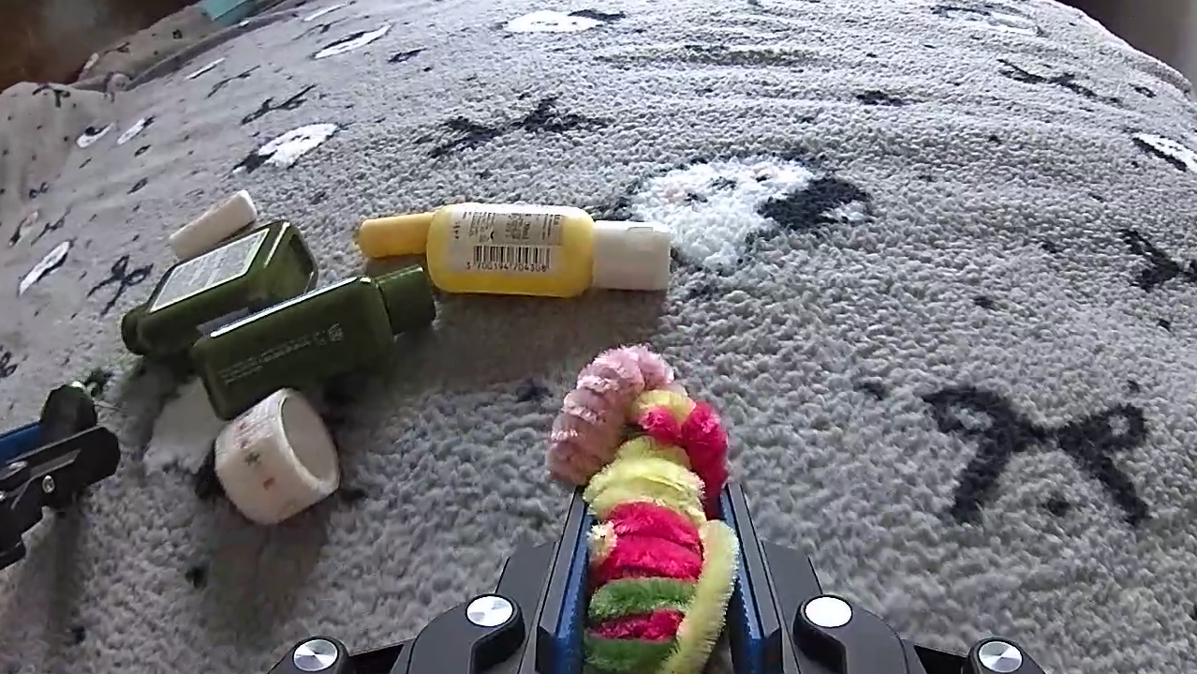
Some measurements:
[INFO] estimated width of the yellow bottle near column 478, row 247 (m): 0.030
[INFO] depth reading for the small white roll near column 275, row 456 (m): 0.128
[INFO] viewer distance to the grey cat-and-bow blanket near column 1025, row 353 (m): 0.162
